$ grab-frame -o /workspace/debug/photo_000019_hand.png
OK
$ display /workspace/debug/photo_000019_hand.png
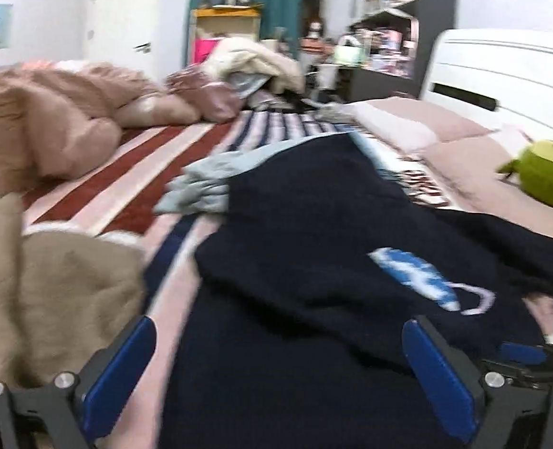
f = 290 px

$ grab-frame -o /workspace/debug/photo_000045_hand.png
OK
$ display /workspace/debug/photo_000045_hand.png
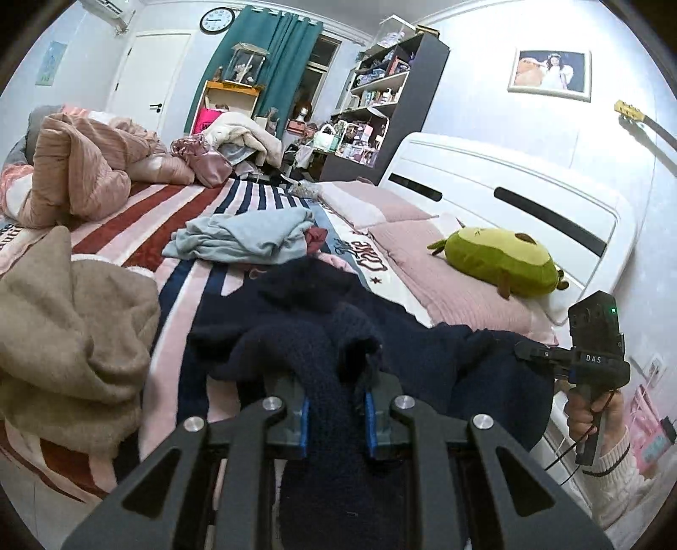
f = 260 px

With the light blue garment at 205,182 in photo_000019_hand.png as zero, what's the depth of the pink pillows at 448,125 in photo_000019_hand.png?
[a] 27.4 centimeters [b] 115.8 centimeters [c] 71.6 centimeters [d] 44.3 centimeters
d
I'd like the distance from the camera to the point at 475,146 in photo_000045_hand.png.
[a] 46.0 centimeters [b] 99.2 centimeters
b
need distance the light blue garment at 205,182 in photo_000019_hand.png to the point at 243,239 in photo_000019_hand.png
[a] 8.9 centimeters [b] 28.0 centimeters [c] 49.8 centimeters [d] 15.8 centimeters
d
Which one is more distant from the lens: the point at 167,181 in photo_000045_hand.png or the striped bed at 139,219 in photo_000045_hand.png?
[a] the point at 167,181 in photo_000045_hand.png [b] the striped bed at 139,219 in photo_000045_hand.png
a
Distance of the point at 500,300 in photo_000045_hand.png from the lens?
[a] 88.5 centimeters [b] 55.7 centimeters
b
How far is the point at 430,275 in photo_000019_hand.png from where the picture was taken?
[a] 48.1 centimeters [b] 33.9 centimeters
b
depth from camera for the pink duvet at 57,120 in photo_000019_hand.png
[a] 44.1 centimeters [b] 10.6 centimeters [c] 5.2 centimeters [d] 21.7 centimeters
a
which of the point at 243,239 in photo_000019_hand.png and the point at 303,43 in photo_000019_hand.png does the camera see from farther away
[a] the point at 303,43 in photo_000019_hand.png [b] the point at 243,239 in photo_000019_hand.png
a
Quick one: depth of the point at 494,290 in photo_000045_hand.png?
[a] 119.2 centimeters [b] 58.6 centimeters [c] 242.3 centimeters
b
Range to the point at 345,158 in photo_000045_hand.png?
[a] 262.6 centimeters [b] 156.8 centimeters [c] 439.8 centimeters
b
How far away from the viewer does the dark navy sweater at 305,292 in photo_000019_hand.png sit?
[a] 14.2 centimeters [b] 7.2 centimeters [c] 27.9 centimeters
c
